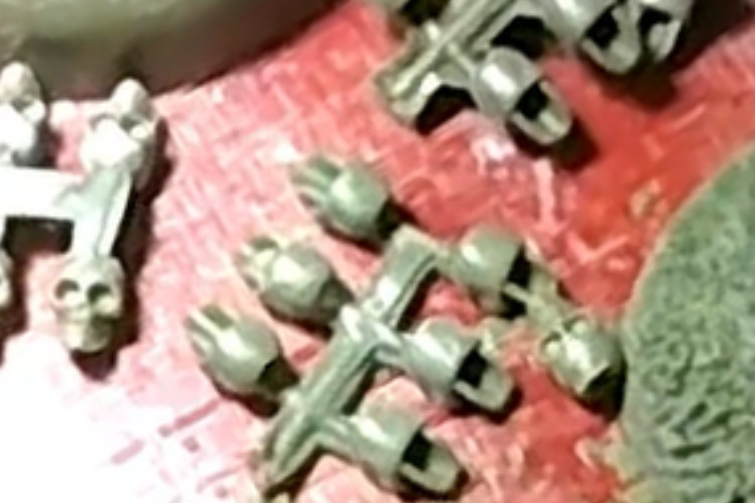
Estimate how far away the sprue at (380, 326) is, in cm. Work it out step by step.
Edges: (189, 337), (617, 339)
True size ≈ 8.0 cm
Size in the image = √((617 - 189)² + (339 - 337)²) = 428 px
Focal length ≈ 1840 px
Distance from the camera = focal length × true size / size in the image = 1840 × 8.0 / 428 = 34.4 cm
